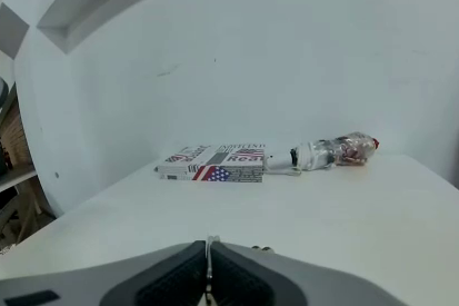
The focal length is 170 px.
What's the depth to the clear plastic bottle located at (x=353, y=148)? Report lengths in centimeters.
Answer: That's 30.4 cm.
